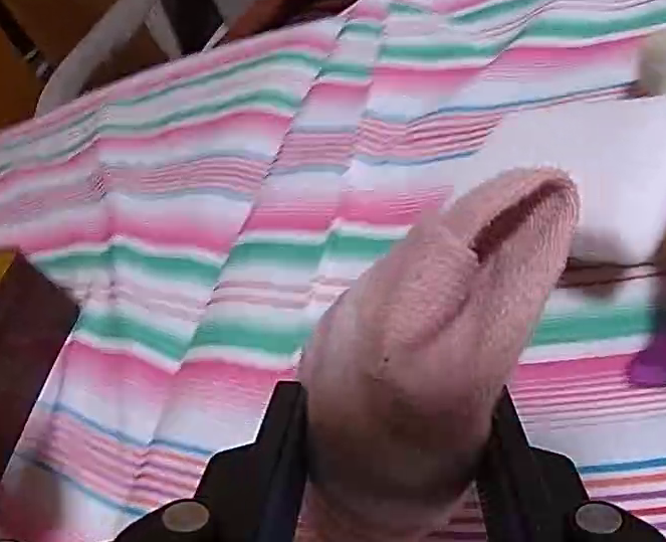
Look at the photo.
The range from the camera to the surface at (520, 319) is 3.8 inches.
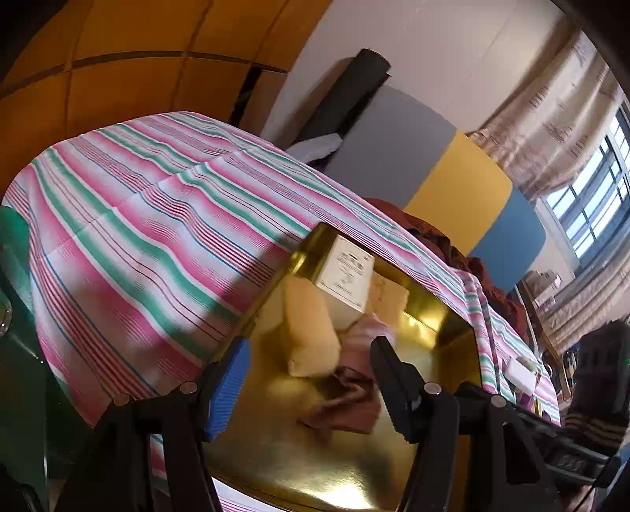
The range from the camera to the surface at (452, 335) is 12.2 inches.
